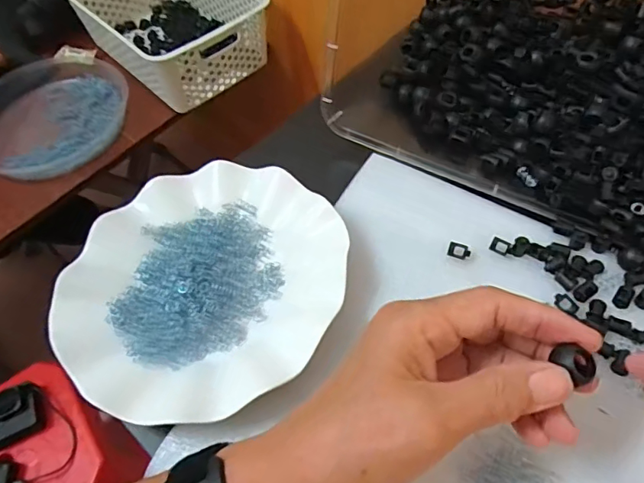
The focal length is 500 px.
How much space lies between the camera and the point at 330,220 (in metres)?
0.335

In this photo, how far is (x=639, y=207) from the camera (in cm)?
31.7

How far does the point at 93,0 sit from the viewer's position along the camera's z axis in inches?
32.24

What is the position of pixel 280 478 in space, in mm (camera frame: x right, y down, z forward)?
(-17, 96, 210)

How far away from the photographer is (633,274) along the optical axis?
31.9 cm

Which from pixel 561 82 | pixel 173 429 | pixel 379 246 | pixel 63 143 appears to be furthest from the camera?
pixel 63 143

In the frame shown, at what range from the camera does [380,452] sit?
19.8cm

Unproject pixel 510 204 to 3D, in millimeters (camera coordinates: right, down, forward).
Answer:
(135, -26, 358)

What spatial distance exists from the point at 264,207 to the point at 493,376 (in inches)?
8.25

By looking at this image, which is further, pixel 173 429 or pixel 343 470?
pixel 173 429

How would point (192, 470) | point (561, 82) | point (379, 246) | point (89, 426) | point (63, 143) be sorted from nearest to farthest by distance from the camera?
point (192, 470)
point (379, 246)
point (561, 82)
point (63, 143)
point (89, 426)

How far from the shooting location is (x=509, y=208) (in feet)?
1.194

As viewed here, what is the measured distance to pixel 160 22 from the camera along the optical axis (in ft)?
2.811

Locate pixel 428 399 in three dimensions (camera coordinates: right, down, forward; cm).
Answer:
(4.1, 6.1, 19.8)

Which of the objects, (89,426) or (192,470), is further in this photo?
(89,426)

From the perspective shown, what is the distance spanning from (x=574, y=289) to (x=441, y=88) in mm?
181

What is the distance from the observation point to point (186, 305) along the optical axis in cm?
32.0

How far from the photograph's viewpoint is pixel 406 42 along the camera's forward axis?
43.2 centimetres

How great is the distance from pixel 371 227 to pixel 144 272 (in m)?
0.159

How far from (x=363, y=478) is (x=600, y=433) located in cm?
15.6

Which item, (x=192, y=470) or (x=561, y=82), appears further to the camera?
(x=561, y=82)

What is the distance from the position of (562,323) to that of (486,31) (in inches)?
11.05

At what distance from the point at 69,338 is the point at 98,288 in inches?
1.40
